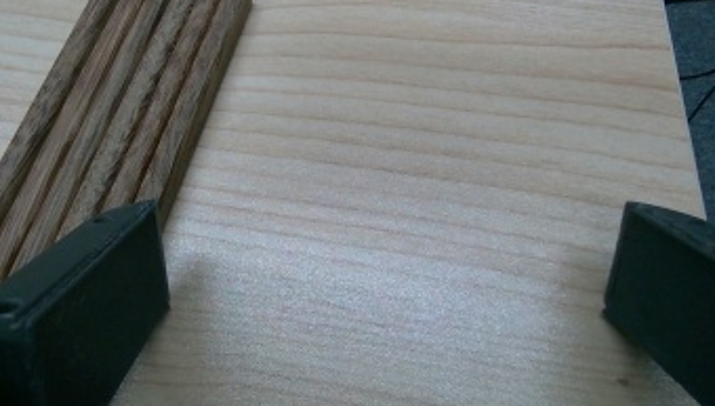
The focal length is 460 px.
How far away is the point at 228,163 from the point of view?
0.363ft

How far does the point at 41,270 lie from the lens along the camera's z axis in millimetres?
62

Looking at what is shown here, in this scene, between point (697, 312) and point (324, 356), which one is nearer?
point (697, 312)

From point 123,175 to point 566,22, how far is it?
12.7 centimetres

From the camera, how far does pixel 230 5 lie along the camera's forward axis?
0.124m

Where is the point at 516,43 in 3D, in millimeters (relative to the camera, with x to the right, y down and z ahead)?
(45, -45, 129)

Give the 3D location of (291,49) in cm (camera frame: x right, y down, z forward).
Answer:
(-1.9, -4.3, 12.6)

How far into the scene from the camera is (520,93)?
121 mm

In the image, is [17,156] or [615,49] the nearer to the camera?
[17,156]

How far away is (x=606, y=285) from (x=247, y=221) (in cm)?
8.0

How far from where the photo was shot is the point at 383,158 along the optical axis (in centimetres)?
11.2

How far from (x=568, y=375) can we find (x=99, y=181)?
10.8 cm

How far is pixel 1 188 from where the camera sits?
0.101m

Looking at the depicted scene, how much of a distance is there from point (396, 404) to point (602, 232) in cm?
6.0

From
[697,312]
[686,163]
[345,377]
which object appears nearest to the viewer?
[697,312]

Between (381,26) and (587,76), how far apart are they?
0.191 feet

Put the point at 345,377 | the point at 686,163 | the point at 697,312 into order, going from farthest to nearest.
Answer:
the point at 686,163 → the point at 345,377 → the point at 697,312

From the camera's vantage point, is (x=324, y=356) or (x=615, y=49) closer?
(x=324, y=356)

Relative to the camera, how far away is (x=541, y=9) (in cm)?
13.5

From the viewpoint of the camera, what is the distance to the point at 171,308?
0.315ft

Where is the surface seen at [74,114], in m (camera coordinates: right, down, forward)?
(-0.070, -0.022, 0.109)

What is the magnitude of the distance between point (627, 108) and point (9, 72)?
0.550 feet

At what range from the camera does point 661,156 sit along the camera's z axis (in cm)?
11.4
